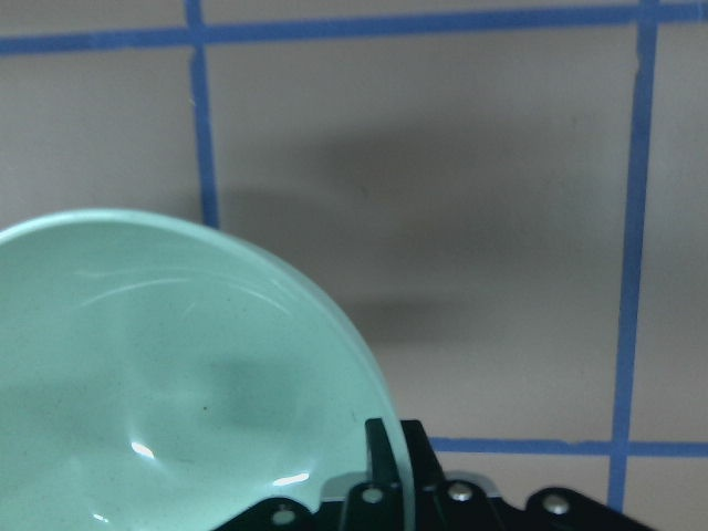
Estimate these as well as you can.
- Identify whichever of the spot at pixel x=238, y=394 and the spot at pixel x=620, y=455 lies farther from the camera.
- It's the spot at pixel x=620, y=455.
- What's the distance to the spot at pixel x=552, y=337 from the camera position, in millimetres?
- 280 mm from the camera.
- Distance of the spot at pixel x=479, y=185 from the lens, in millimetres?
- 268 mm.
